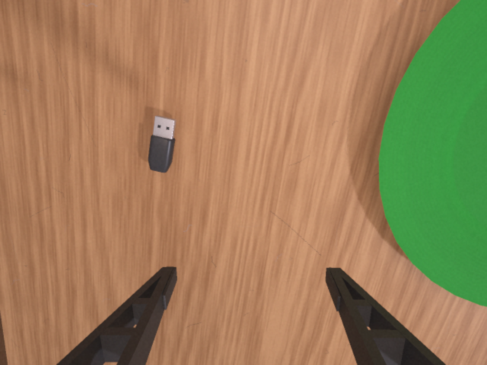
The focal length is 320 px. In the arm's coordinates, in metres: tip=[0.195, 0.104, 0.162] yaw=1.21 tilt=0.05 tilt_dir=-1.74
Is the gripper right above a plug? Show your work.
Plug: pixel (162, 144)
Going straight down, the gripper lands at: (257, 192)
Gap right in the picture: about -0.058 m
Gap up in the picture: about 0.034 m
Picture right, in the arm's axes = (cos(yaw), sin(yaw)) = (cos(1.21), sin(1.21)) = (0.353, 0.936)
Picture up, in the arm's axes = (-sin(yaw), cos(yaw)) = (-0.936, 0.353)
Move = gap right * picture right + gap up * picture up = -0.058 * (0.353, 0.936) + 0.034 * (-0.936, 0.353) = (-0.052, -0.042) m
New position = tip + move = (0.195, 0.104) + (-0.052, -0.042) = (0.143, 0.062) m
Length of the move = sqrt((-0.052)^2 + (-0.042)^2) = 0.067 m
Lined up (within 0.02 m)? 0.067 >= 0.02, so no
